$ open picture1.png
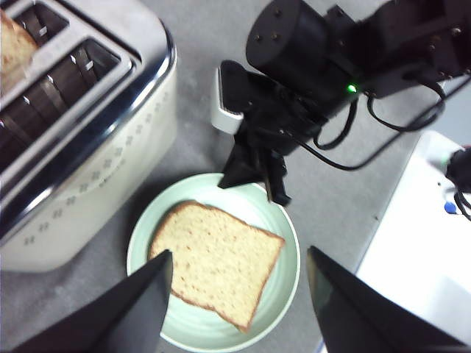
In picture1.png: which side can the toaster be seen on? left
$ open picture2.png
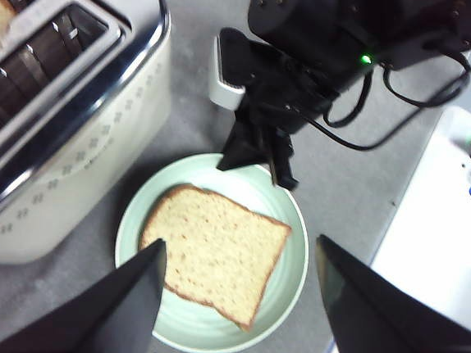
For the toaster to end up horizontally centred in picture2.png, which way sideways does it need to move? right
